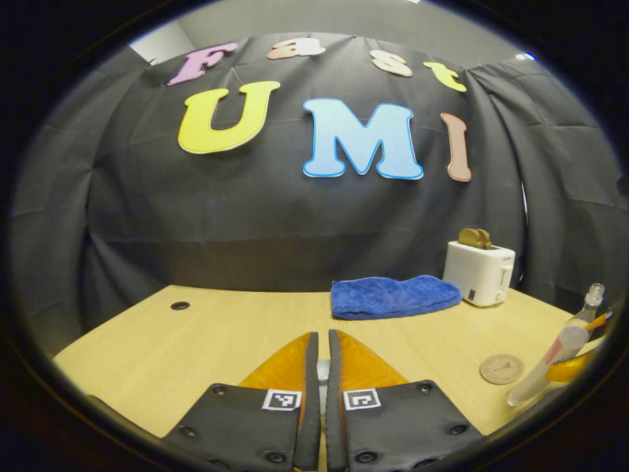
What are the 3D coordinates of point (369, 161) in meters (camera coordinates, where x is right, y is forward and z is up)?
(0.161, 0.567, 0.250)

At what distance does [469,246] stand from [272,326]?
0.556 m

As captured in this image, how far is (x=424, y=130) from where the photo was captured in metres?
0.563

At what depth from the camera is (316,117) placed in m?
0.555

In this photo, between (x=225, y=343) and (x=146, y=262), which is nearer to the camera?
(x=225, y=343)

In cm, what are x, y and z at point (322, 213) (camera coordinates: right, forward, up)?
(2.2, 57.4, 7.1)

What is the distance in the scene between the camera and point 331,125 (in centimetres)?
55.7

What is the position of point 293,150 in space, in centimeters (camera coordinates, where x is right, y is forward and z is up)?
(-6.3, 56.0, 28.3)

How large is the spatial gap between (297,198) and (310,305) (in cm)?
33.0

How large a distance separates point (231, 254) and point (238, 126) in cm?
43.5

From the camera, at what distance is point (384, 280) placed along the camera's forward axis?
58.1 centimetres

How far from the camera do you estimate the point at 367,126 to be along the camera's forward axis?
0.558m

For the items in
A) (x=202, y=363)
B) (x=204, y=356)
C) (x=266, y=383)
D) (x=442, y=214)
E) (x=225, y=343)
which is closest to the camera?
(x=266, y=383)

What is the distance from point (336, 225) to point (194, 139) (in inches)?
21.01

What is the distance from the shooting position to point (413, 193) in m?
0.582

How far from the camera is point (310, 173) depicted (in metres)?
0.565

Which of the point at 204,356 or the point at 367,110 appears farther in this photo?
the point at 367,110

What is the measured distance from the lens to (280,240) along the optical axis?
0.575 metres

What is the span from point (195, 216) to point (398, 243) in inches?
24.21

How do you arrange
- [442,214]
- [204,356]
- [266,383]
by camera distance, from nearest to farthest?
[266,383] < [204,356] < [442,214]

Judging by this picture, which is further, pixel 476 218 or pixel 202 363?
pixel 476 218

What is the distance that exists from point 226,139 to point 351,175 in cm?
38.8

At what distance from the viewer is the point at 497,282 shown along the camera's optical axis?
1.184 feet
